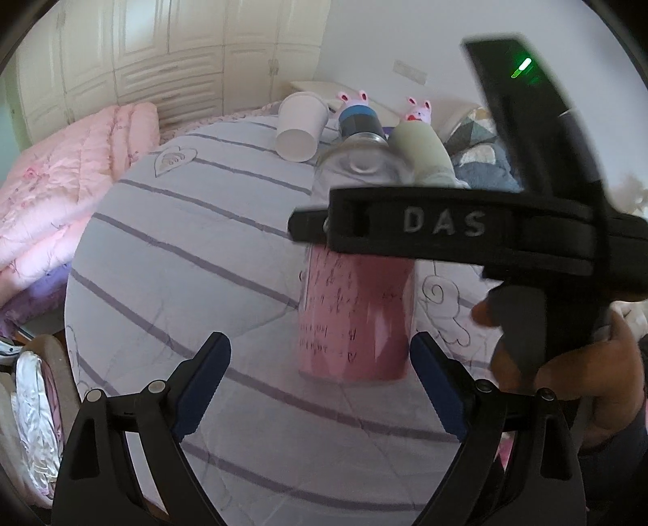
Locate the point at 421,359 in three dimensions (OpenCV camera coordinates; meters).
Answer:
(0.045, 0.041, 0.097)

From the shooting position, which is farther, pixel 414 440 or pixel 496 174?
pixel 496 174

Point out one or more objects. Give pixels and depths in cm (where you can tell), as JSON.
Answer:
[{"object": "white paper cup", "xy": [301, 126], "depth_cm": 25.8}, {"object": "folded pink quilt", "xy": [61, 193]}, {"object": "pale green cylinder", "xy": [421, 153], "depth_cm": 26.4}, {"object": "blue band", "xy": [357, 111]}, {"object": "striped bedspread", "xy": [182, 250], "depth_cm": 19.0}]

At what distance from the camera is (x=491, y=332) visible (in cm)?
19.4

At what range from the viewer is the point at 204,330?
0.156m

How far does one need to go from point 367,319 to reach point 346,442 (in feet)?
0.294

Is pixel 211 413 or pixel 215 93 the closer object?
pixel 211 413

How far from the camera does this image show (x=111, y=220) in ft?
0.633

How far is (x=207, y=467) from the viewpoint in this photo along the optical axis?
0.102 m

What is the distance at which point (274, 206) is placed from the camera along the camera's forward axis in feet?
0.781

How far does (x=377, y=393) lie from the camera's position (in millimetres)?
151

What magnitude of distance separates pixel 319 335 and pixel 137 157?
0.908 m

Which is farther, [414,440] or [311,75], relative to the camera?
[311,75]

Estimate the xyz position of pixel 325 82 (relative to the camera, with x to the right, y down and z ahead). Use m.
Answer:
(0.049, -1.333, 1.451)

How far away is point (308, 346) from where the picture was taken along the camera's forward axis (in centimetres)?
11.7

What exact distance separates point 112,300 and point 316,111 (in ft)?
1.019

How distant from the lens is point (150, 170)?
0.797 ft

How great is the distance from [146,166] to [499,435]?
1.256 ft
